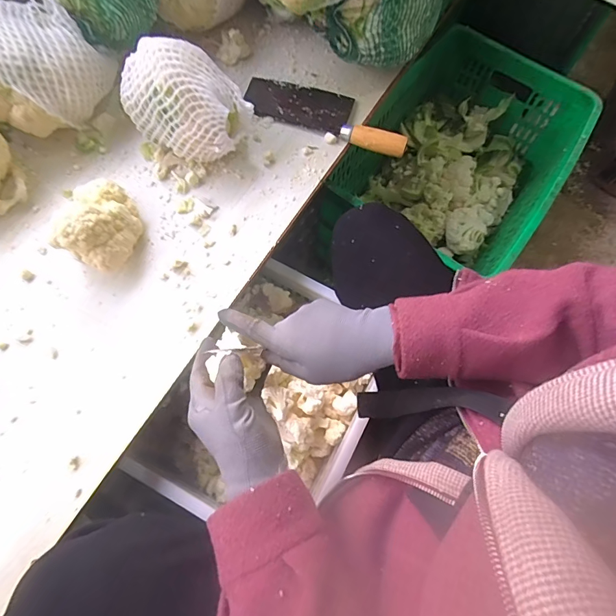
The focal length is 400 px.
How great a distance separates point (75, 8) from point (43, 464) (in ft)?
1.895

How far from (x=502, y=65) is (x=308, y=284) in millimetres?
678

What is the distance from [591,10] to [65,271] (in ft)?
4.771

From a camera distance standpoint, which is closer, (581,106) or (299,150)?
(299,150)

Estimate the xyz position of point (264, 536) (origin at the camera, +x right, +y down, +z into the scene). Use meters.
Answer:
(-0.033, 0.176, 0.307)

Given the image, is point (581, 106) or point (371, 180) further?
point (371, 180)

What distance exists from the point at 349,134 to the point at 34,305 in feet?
1.637

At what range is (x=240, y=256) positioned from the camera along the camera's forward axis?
54.6cm

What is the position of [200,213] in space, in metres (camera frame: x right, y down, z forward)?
(-0.149, -0.131, 0.556)

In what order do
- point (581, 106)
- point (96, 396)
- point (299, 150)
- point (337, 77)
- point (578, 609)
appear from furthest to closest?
point (581, 106), point (337, 77), point (299, 150), point (96, 396), point (578, 609)

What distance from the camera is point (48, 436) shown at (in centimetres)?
44.7

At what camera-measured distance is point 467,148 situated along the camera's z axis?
959 millimetres

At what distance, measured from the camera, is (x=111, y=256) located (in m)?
0.482

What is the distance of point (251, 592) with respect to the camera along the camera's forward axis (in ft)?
0.963

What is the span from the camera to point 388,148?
23.91 inches

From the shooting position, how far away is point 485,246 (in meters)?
0.946

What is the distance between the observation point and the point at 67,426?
0.452 m

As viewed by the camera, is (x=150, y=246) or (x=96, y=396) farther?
(x=150, y=246)

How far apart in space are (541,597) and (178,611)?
0.307 m

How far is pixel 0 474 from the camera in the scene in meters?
0.430

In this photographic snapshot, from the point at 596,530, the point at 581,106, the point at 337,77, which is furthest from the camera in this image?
the point at 581,106

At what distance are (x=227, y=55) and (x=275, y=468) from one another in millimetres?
640

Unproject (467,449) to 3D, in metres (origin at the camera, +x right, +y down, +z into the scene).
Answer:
(0.134, 0.119, 0.336)
